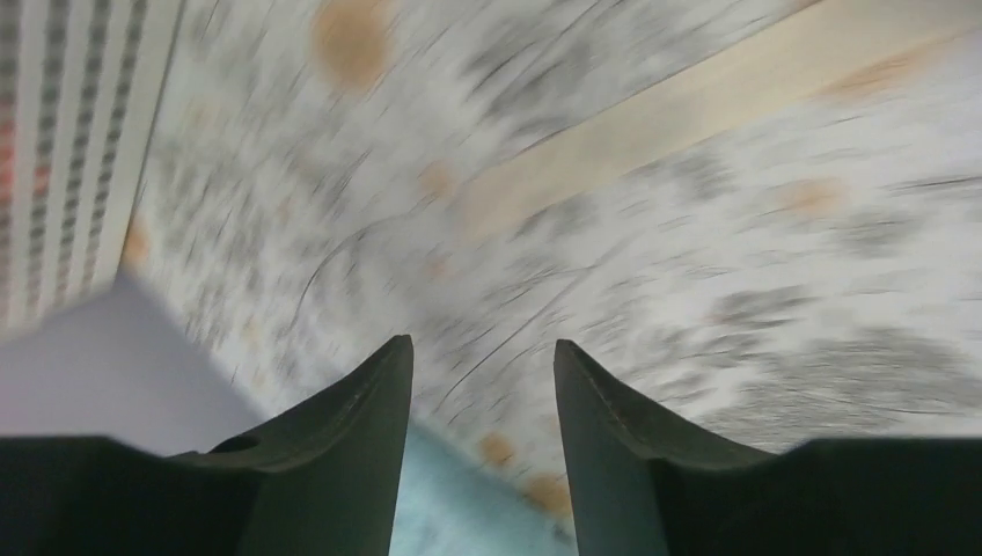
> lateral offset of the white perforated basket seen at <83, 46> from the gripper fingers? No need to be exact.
left 17 cm
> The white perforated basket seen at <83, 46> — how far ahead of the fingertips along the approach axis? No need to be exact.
about 13 cm
